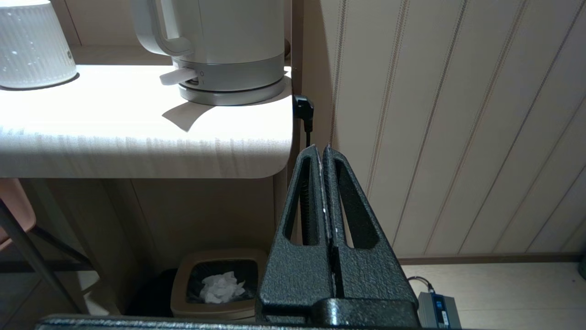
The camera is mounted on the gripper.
Q1. The black plug at (303, 110) is how far from the camera?
1: 0.669 meters
2: 0.472 meters
A1. 2: 0.472 meters

Q2. The bin at (215, 284) is how far from the camera?
1: 0.328 meters
2: 0.516 meters
3: 1.281 meters
4: 0.813 meters
A2. 4: 0.813 meters

Q3. The spot at (61, 151) is how far from the camera?
1: 0.325 meters
2: 0.055 meters
3: 0.180 meters
4: 0.100 meters
A3. 1: 0.325 meters

Q4. The kettle at (229, 41) is how far from the camera?
1: 0.035 meters
2: 0.074 meters
3: 0.329 meters
4: 0.156 meters
A4. 3: 0.329 meters

Q5. The spot at (533, 183) is how far from the camera?
1: 0.095 meters
2: 0.200 meters
3: 0.883 meters
4: 0.420 meters
A5. 3: 0.883 meters

Q6. The spot at (265, 142) is how far from the camera?
1: 0.652 meters
2: 0.343 meters
A6. 2: 0.343 meters

